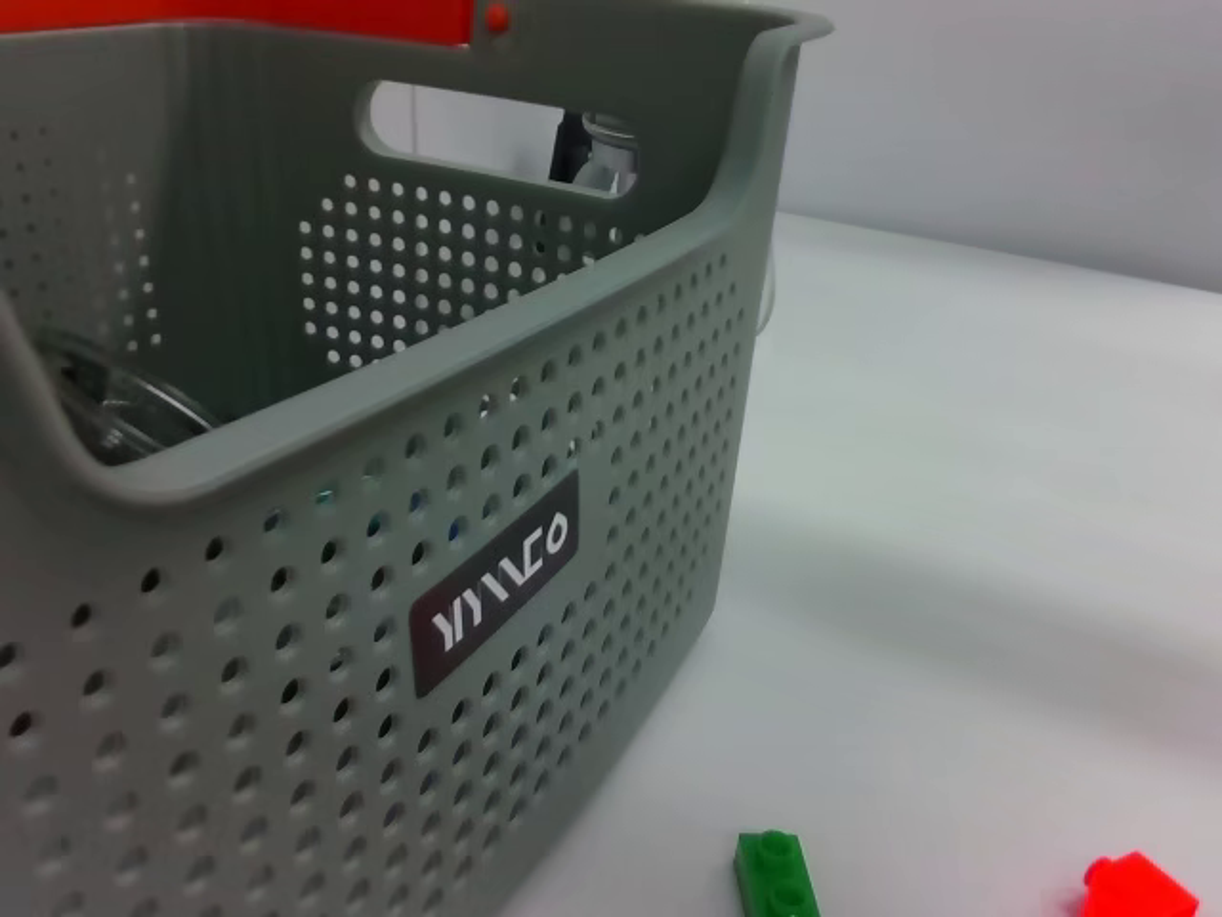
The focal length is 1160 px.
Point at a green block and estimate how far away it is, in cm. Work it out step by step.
Position in the image: (774, 879)
Edges: (740, 884), (805, 870)
Span in pixels = sqrt((805 - 740)^2 + (884 - 870)^2) = 66 px
True span ≈ 1.7 cm
Distance from the camera = focal length * true span / span in pixels = 1160 * 1.7 / 66 = 29.9 cm
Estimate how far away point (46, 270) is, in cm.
39.5
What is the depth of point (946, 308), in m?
0.725
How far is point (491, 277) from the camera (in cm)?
42.3
